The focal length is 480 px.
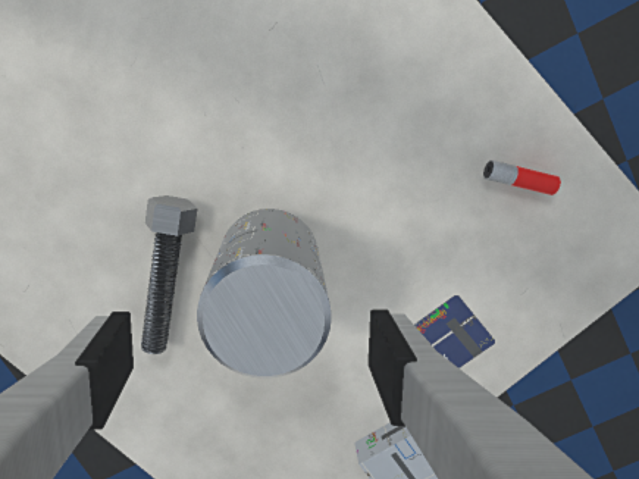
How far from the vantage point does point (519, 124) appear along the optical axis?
348 mm

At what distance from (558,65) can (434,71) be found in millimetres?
87

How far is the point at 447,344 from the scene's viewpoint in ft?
1.304

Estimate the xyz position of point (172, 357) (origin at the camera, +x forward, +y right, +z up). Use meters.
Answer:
(0.385, -0.120, -0.095)

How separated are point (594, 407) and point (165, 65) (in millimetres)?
436

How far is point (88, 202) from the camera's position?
0.342 metres

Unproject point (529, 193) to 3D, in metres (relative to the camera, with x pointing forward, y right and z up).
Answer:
(0.365, 0.153, 0.035)

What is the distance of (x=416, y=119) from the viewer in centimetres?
34.2

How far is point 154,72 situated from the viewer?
1.042 ft

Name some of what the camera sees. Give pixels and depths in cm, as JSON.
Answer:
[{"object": "battery", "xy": [522, 177], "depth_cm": 34.6}, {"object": "can", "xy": [265, 297], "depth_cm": 25.6}, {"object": "card", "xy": [456, 332], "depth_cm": 39.5}, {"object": "box", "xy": [397, 466], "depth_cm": 39.9}, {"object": "bolt", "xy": [169, 228], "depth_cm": 32.1}]

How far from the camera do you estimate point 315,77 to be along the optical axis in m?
0.327

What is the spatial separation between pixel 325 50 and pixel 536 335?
0.906 feet

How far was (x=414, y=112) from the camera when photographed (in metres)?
0.340

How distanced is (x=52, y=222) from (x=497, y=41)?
0.347 metres

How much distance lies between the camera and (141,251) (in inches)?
14.04
